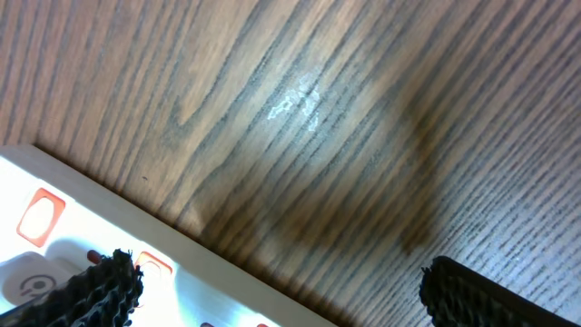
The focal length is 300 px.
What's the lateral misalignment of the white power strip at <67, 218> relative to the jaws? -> left by 9.1 cm
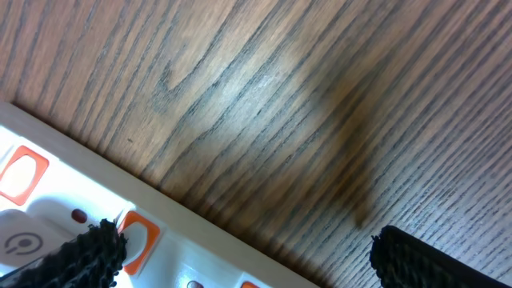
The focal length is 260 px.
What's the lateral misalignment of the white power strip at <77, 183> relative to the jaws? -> left by 7.1 cm
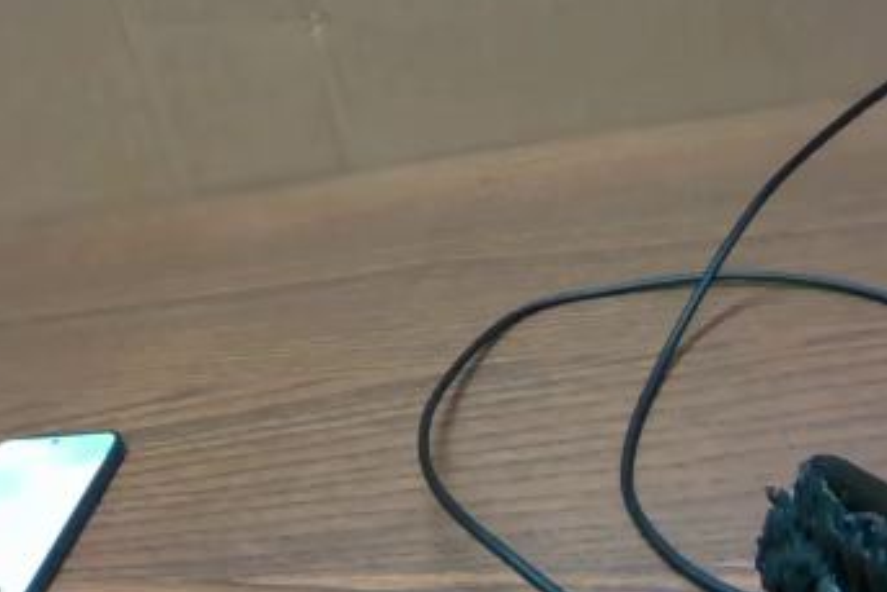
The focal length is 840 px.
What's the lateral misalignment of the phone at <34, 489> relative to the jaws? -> left by 16.5 cm
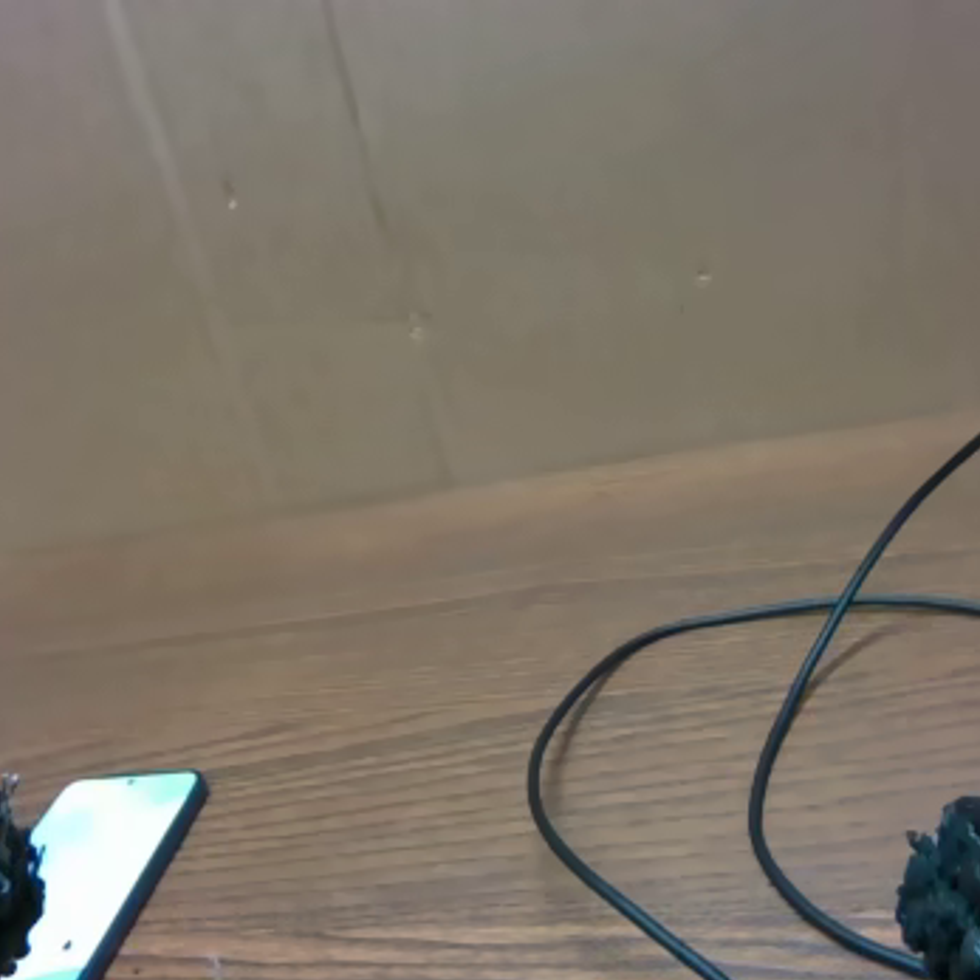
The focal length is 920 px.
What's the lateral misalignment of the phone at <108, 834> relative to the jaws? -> left by 16.5 cm
